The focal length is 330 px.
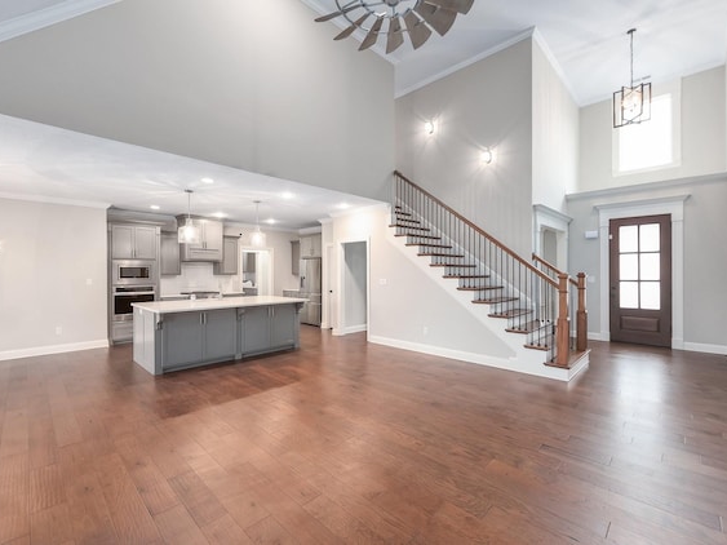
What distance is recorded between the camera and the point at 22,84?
280 centimetres

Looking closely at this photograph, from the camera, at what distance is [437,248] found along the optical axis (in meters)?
6.31

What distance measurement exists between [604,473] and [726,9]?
6.87m

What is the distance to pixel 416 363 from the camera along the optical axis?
505 centimetres

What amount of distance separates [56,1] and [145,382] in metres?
3.88

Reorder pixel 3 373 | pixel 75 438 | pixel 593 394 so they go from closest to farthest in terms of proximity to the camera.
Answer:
pixel 75 438 → pixel 593 394 → pixel 3 373

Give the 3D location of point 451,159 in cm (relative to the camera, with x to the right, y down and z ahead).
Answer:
(169, -219, 646)

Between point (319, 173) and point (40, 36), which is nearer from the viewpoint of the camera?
point (40, 36)

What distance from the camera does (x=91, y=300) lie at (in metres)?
6.09

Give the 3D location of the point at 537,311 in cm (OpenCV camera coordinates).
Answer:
(283, 64, 543)

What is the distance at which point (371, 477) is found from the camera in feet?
7.42

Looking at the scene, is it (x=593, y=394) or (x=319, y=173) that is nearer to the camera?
(x=593, y=394)

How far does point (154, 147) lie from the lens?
3517 mm

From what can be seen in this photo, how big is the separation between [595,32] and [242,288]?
8.72 m

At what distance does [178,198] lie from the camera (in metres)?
5.71

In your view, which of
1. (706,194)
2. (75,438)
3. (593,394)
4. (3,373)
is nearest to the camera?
(75,438)

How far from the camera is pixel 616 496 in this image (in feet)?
6.77

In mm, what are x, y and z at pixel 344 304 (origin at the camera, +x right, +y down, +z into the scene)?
(-436, 703, 7444)

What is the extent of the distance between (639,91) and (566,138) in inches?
51.7

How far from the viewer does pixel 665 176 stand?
6.48 m

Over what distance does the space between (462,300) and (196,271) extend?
6.22m

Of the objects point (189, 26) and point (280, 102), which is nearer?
point (189, 26)

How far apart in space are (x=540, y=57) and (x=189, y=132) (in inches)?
222
